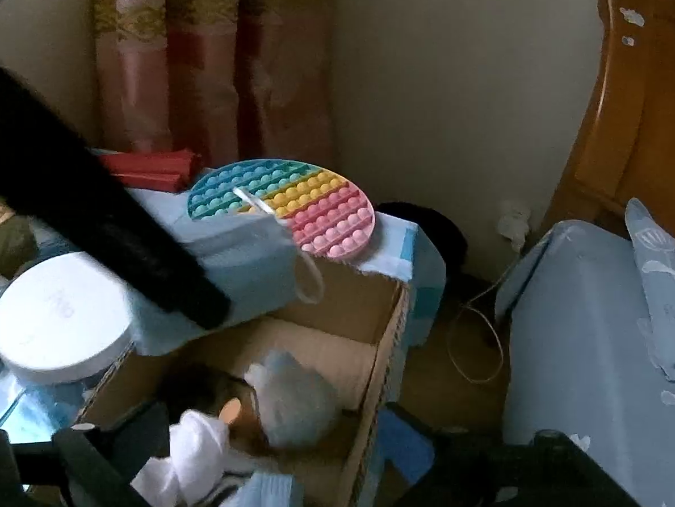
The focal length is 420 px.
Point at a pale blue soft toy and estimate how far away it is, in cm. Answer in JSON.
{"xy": [298, 405], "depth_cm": 21.7}
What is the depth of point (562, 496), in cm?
6.3
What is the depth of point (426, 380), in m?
0.951
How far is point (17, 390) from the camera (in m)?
0.255
